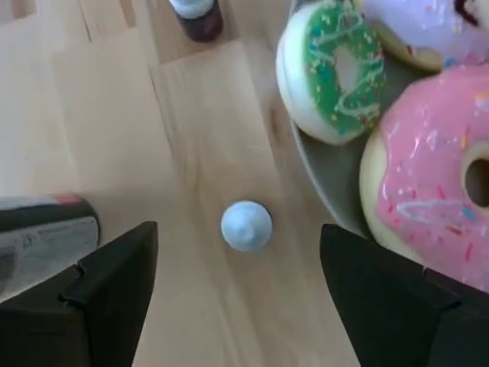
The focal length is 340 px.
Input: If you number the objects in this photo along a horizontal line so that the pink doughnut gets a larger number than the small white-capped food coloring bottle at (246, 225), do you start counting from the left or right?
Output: left
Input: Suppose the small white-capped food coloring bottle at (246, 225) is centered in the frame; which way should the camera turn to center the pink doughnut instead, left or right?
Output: right
